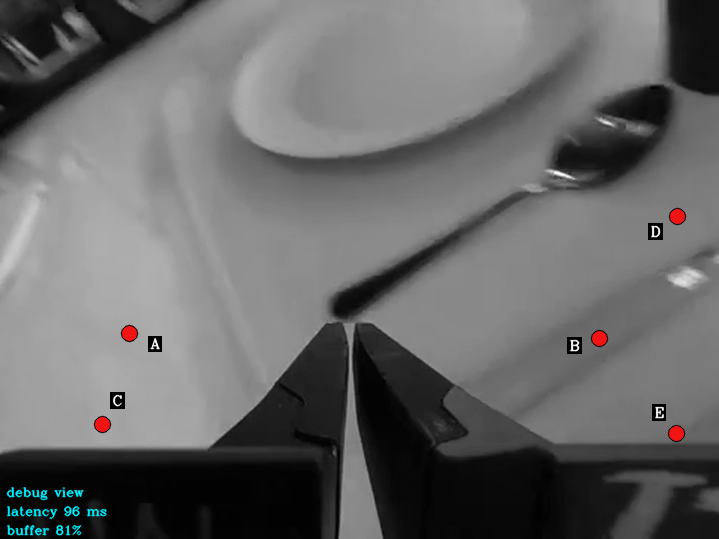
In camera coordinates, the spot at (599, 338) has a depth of eighteen centimetres.
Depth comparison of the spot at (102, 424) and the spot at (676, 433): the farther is the spot at (102, 424).
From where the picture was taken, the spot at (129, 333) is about twenty-seven centimetres away.
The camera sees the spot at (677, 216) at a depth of twenty centimetres.
